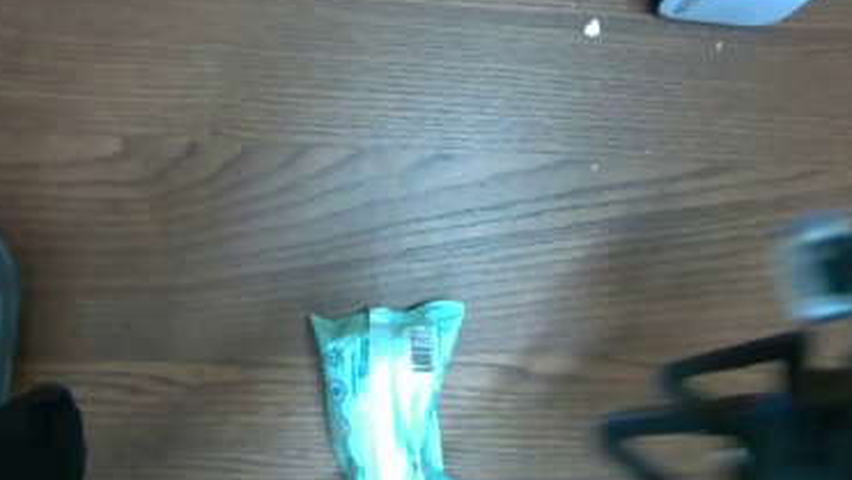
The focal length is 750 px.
Relative to the end effector, the teal packet falls on the left.
The camera depth at the teal packet is 15.8 inches.
